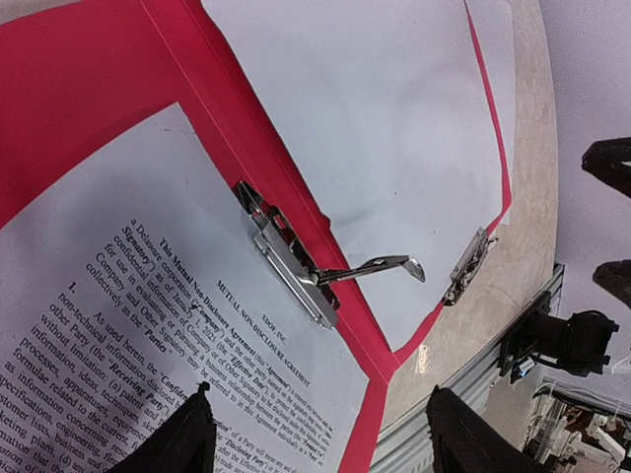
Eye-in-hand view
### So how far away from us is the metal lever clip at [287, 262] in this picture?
About 171 mm.

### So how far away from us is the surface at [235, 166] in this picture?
About 166 mm.

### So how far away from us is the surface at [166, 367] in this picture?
About 109 mm.

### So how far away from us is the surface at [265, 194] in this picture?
About 178 mm.

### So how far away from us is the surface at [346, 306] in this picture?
About 226 mm.

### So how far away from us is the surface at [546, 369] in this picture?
About 630 mm.

